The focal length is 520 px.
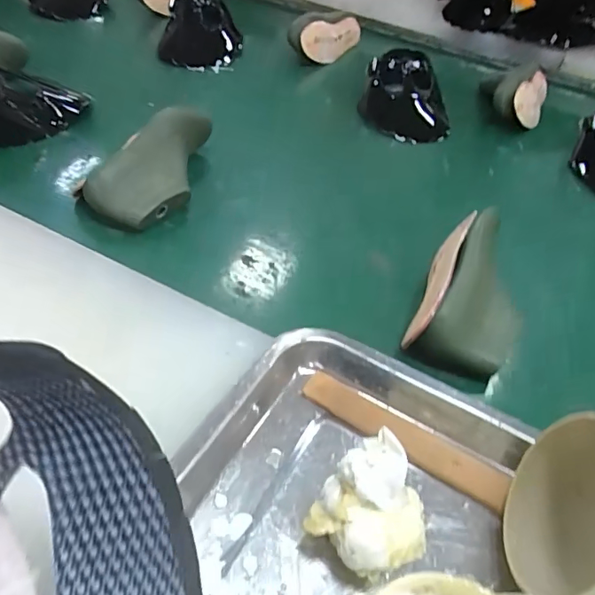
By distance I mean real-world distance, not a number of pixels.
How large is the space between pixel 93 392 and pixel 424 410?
0.728 ft

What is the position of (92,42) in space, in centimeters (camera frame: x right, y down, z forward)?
(-39.6, -49.3, 98.8)

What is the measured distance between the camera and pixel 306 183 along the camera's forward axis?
2.210 ft

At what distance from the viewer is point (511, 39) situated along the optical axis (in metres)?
0.888

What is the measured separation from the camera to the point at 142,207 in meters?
0.518

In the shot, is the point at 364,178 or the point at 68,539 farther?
the point at 364,178

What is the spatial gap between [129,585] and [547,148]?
0.743 metres

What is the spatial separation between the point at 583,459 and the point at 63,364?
0.790ft

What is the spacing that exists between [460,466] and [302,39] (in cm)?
72.1

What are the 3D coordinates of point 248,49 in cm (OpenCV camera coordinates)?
(-8.5, -43.2, 89.2)

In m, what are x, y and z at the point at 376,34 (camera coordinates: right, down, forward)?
(0.146, -0.487, 0.947)

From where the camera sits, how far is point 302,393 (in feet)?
1.129

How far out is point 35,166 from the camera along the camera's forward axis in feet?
2.028

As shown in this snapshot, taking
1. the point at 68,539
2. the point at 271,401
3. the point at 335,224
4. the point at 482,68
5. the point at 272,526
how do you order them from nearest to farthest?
the point at 68,539 → the point at 272,526 → the point at 271,401 → the point at 335,224 → the point at 482,68

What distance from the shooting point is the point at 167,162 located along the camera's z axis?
21.70 inches

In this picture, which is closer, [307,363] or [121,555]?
[121,555]

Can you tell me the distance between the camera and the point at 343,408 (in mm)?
340

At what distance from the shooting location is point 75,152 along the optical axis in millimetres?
633

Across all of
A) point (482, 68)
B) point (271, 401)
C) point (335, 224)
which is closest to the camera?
point (271, 401)

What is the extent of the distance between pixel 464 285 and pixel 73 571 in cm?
34.7

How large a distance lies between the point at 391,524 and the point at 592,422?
0.111 meters

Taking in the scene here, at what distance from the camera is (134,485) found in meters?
0.186

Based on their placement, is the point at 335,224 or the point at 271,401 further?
the point at 335,224
